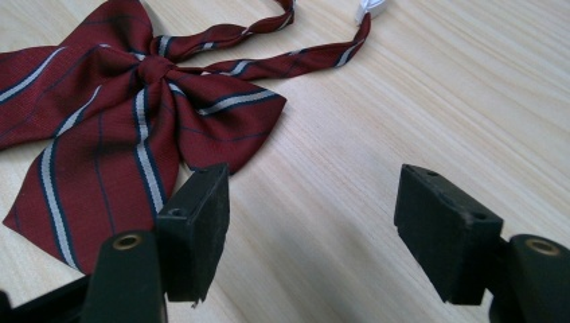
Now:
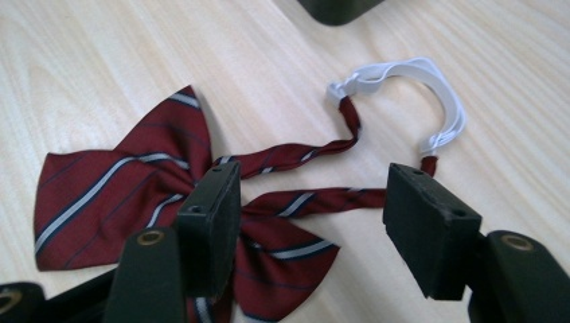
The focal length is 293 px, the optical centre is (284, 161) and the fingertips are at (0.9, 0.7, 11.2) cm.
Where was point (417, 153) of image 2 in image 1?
[354, 26]
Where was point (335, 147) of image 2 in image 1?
[268, 23]
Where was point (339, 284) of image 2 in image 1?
[293, 139]
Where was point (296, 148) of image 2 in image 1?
[232, 28]
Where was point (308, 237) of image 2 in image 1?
[251, 87]
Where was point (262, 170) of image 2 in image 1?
[204, 44]
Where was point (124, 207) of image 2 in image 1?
[61, 83]
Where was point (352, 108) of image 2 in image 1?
out of view
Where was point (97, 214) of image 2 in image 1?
[32, 96]
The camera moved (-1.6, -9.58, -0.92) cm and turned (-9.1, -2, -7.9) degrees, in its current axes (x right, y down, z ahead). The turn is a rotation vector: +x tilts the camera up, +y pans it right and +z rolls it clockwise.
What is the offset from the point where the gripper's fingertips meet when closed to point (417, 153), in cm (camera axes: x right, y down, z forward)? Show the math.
Same point in image 1: (354, 26)
Lens distortion: small
With the camera's turn undone = (354, 26) rotated by (9.1, 2, 7.9) degrees = (395, -24)
Parallax in y = -24 − 153 = -177 px
Pixels from centre = -24 − 161 = -185 px
Depth = (focal length × move down − pixels from centre × move ahead) ÷ parallax = (293 × (-9.58) − (-185) × (-0.92)) ÷ (-177) = (-2806.94 − 170.2) ÷ (-177) = -2977.14 ÷ (-177) = 16.8 cm
Right of the camera = (x − centre x) × depth ÷ focal length = (417 − 284) × 16.8 ÷ 293 = 7.6 cm
Down from the camera = (y − centre y) × depth ÷ focal length = (153 − 161) × 16.8 ÷ 293 = -0.5 cm
From the fingertips = (right, down, depth) − fingertips = (7.6, -0.5, 16.8) − (0.9, 0.7, 11.2) = (6.7, -1.2, 5.6) cm
Would closing now pinch that exact spot? no
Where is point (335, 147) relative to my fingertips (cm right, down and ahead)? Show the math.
Same point in image 1: (268, 23)
Lens distortion: small
With the camera's turn undone = (268, 23) rotated by (9.1, 2, 7.9) degrees = (302, -39)
Parallax in y = -39 − 147 = -186 px
Pixels from centre = -39 − 161 = -200 px
Depth = (focal length × move down − pixels from centre × move ahead) ÷ parallax = (293 × (-9.58) − (-200) × (-0.92)) ÷ (-186) = (-2806.94 − 184) ÷ (-186) = -2990.94 ÷ (-186) = 16.1 cm
Right of the camera = (x − centre x) × depth ÷ focal length = (335 − 284) × 16.1 ÷ 293 = 2.8 cm
Down from the camera = (y − centre y) × depth ÷ focal length = (147 − 161) × 16.1 ÷ 293 = -0.8 cm
From the fingertips = (right, down, depth) − fingertips = (2.8, -0.8, 16.1) − (0.9, 0.7, 11.2) = (1.9, -1.5, 4.9) cm
Would closing now pinch that exact spot? no
